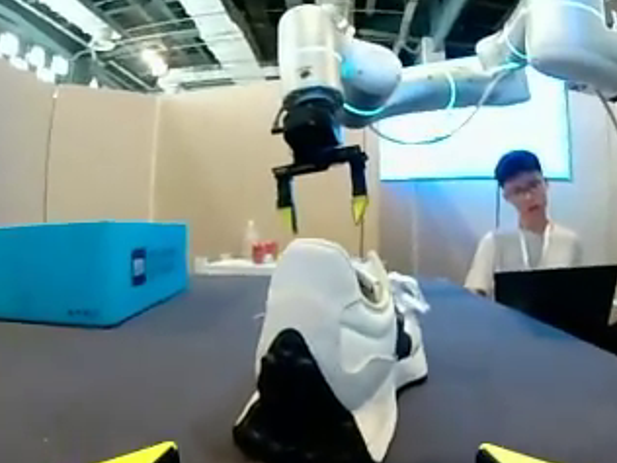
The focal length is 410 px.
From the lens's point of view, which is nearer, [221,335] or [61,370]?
[61,370]

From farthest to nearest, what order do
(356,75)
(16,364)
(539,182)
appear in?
(539,182) → (356,75) → (16,364)

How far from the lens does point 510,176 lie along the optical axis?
4.339 feet

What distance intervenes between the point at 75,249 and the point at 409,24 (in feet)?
18.456

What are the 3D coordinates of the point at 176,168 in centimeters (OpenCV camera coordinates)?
(-87.2, -43.2, 263.9)

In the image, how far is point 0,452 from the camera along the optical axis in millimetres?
172

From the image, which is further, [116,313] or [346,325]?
[116,313]

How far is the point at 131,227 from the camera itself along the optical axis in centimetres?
56.7

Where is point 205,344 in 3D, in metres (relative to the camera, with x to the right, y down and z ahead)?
(-0.117, 0.125, 0.443)

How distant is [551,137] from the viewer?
1.613m

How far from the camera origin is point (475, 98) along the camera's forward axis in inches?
31.40

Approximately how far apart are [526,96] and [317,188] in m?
1.736

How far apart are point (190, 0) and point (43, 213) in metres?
3.274

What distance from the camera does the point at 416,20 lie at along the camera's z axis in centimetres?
505.3

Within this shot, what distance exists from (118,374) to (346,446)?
0.238m

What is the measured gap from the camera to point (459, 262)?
217.5cm

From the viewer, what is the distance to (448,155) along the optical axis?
2.005 meters
